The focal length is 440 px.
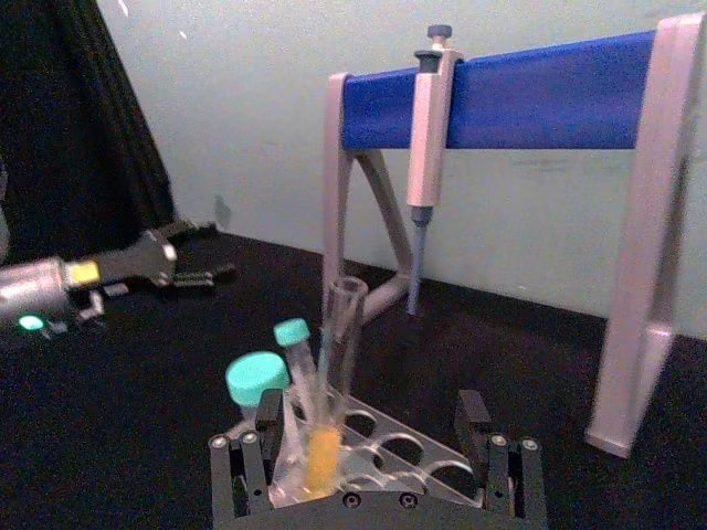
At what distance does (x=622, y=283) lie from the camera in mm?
281

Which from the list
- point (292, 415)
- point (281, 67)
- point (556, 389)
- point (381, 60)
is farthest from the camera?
point (281, 67)

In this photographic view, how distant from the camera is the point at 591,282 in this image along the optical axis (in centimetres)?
45.0

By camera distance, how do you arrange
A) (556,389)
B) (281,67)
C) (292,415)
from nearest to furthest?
(292,415), (556,389), (281,67)

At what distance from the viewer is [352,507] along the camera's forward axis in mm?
100

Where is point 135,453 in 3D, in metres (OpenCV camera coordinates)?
(-0.185, 0.161, 0.370)

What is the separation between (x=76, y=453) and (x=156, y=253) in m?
0.192

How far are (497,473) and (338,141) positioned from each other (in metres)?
0.362

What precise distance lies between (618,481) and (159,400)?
1.301ft

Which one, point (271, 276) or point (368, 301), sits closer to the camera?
point (368, 301)

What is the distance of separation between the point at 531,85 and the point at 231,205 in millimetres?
680

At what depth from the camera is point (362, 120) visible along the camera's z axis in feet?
1.357

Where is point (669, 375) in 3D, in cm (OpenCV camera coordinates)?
(26.7, 9.3, 36.1)

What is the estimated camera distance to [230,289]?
25.64 inches

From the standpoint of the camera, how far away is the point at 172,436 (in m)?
0.383

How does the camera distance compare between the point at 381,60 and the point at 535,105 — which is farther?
the point at 381,60

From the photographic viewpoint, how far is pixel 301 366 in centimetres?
28.6

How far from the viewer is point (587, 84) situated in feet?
0.908

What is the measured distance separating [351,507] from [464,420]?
0.210 feet

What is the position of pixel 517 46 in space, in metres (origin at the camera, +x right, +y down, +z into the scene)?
(0.157, -0.206, 0.407)

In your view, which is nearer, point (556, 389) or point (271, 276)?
point (556, 389)

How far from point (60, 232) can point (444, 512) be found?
102.8 centimetres

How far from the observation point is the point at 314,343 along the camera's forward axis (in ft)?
1.631
